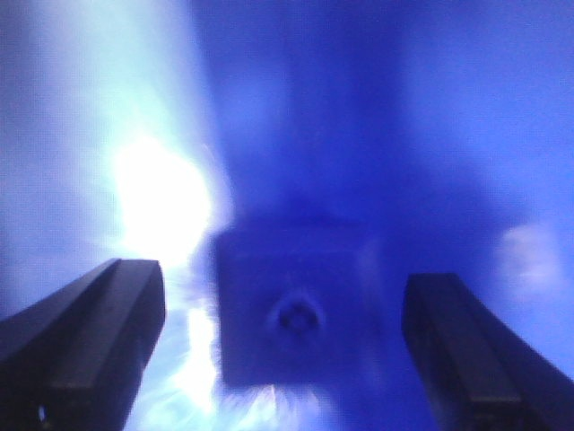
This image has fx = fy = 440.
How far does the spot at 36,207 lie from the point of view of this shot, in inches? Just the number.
6.9

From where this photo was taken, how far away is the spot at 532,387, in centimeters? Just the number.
7.2

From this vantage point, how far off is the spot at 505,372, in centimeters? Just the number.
7.7

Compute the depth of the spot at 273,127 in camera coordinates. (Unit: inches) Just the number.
6.9

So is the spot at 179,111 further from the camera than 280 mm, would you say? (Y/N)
N

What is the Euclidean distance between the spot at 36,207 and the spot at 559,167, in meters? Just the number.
0.207

